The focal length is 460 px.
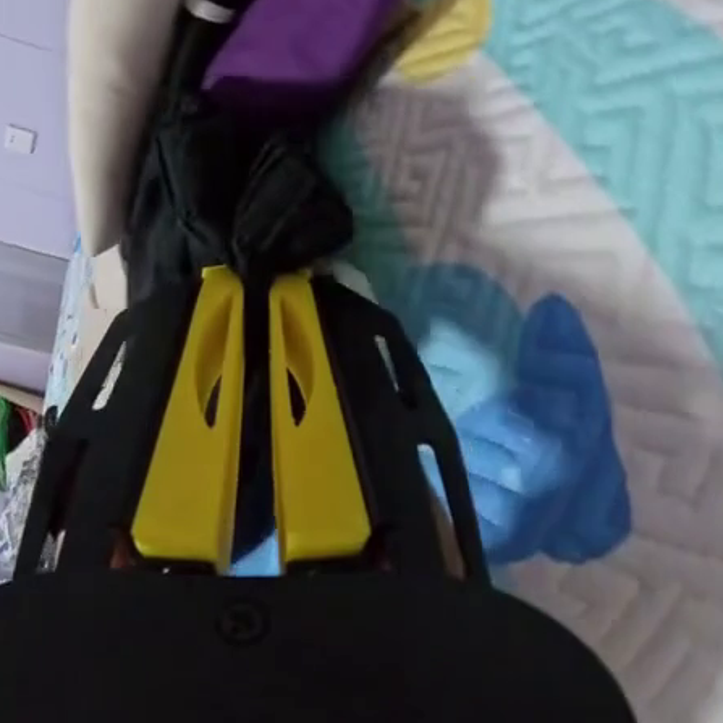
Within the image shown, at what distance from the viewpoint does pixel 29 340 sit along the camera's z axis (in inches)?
78.25

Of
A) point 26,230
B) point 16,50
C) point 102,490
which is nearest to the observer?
point 102,490

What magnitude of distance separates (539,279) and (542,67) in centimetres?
7.8

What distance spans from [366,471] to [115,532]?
0.133ft

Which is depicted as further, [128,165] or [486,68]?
[128,165]

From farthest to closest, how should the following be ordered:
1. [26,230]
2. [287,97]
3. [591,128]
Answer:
[26,230] > [287,97] > [591,128]

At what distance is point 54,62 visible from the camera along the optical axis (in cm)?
87.5

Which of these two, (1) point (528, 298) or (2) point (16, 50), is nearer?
(1) point (528, 298)

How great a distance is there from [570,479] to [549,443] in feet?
0.039

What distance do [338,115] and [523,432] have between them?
0.623ft

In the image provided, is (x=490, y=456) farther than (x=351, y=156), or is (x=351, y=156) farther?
(x=351, y=156)

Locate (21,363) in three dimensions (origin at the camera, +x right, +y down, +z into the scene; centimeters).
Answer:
(-189.0, 8.2, 211.9)

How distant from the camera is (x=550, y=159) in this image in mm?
137

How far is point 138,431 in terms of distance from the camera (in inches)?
2.85

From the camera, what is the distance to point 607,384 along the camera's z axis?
12.0 centimetres

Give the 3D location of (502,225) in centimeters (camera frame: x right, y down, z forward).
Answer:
(5.0, -4.4, 15.1)

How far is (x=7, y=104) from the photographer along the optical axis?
0.921 metres

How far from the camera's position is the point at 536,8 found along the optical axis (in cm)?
13.9

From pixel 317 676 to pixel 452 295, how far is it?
13.7 cm

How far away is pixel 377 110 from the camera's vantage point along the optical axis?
8.10 inches

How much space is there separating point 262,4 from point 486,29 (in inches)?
4.79

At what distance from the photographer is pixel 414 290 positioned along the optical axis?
0.179m

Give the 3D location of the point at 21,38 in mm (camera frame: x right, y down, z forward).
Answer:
(-878, -845, 776)
